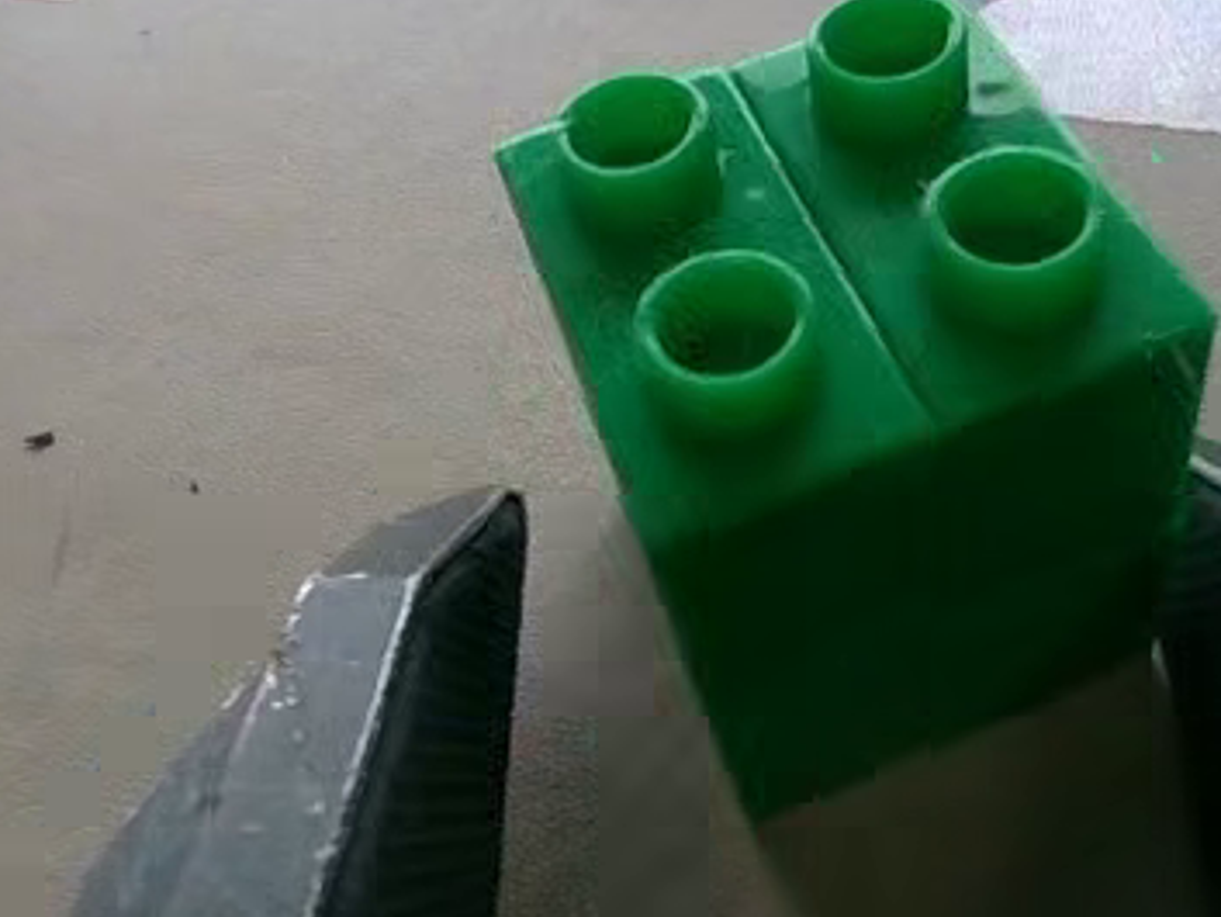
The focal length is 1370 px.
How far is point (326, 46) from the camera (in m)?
0.17
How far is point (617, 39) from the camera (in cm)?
16.2
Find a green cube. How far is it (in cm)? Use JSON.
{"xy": [866, 371], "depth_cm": 7.9}
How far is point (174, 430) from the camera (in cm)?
13.1
